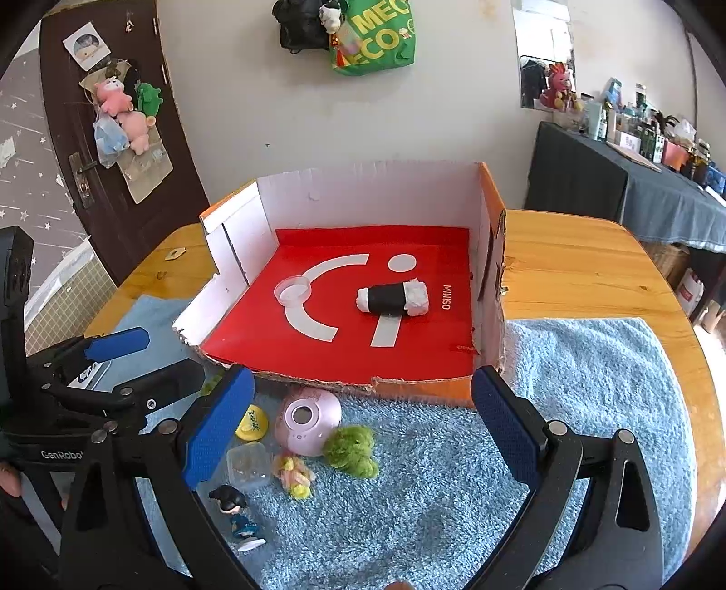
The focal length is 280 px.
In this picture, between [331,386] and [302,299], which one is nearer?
[331,386]

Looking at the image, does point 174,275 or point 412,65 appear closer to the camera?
point 174,275

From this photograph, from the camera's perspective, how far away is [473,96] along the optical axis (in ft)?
2.815

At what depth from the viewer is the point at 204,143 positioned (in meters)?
1.144

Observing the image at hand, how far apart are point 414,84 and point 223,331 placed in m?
1.112

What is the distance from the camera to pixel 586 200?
64.5 cm

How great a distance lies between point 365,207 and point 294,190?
0.086 m

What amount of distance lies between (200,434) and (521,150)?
1338 mm

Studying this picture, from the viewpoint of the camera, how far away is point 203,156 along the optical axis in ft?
3.935

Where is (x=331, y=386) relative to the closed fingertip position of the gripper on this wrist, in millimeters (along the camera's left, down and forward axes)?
(18, 16, 20)

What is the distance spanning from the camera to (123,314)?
0.329 meters

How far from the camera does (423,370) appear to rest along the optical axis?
0.190 metres

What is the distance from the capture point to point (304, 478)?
143 millimetres

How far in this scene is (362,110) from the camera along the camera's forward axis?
0.983m

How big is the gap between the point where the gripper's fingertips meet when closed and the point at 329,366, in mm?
85

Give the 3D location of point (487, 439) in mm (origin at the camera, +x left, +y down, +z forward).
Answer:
(-79, 92, 145)

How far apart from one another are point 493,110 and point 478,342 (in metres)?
1.123

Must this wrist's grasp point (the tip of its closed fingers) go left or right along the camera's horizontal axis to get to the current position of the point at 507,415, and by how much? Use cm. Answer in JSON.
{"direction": "right", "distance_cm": 4.6}

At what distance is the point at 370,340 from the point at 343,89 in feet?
3.644

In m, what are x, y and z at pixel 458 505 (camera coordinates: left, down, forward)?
(-0.056, 0.123, 0.119)

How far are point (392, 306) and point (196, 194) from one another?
1.516m

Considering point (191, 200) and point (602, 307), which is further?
point (191, 200)

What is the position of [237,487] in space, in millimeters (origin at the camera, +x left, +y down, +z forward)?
(82, 131, 140)

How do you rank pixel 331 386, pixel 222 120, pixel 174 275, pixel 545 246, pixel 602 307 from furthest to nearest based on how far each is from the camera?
pixel 222 120 → pixel 174 275 → pixel 545 246 → pixel 602 307 → pixel 331 386

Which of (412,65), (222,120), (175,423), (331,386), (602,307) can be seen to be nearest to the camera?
(175,423)

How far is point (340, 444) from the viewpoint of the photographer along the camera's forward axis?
142 mm

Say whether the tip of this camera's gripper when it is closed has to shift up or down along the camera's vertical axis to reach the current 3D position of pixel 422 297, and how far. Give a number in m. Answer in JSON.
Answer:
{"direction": "up", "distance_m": 0.031}
